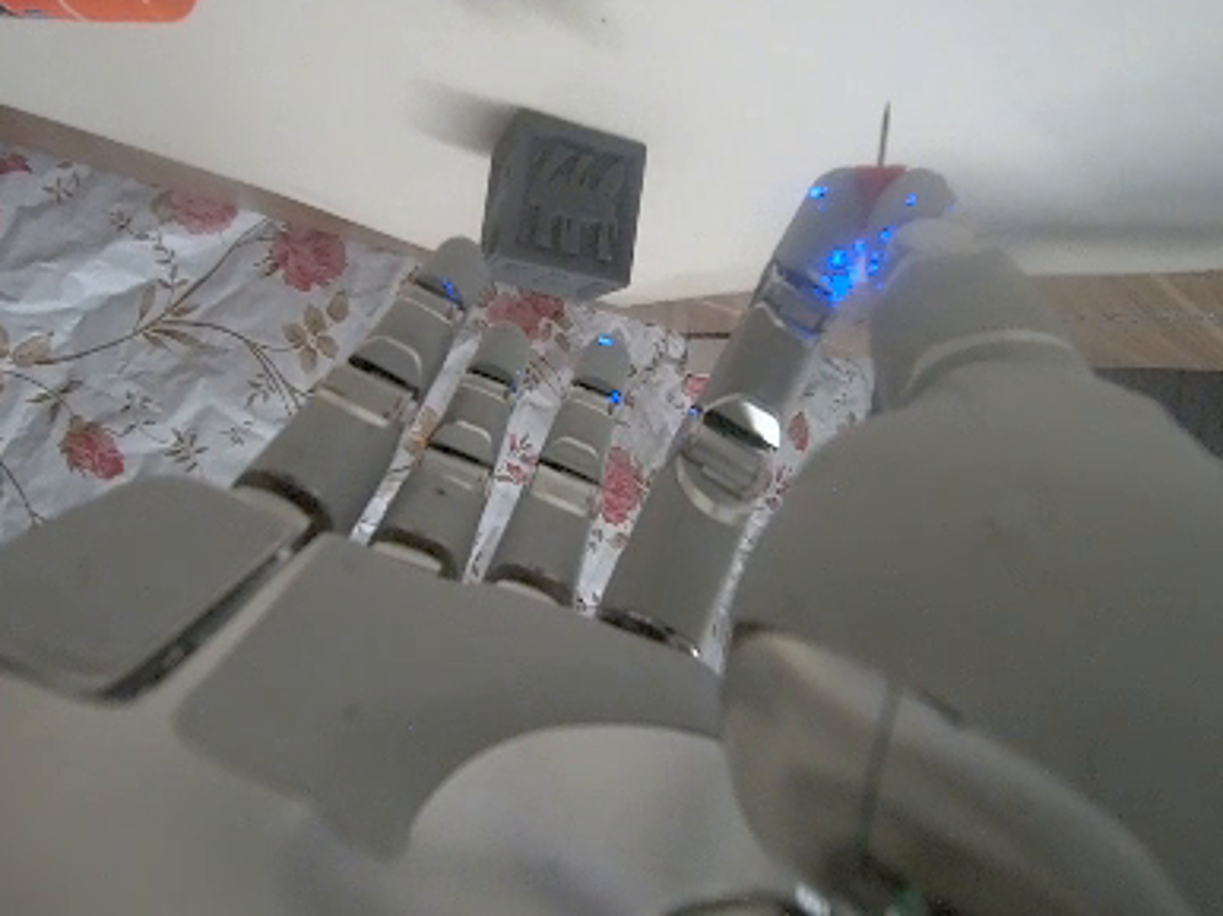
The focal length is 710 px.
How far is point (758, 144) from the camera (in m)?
0.269
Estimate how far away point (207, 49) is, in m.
0.253
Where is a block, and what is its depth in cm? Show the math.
Position in the image: (562, 169)
Opposite edges: (490, 196), (634, 216)
Size in pixels = √((634 − 490)² + (216 − 196)²) = 145 px
True size ≈ 5.8 cm
Depth = focal length × true size ÷ size in pixels = 710 × 5.8 ÷ 145 = 28.4 cm
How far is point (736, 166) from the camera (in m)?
0.290
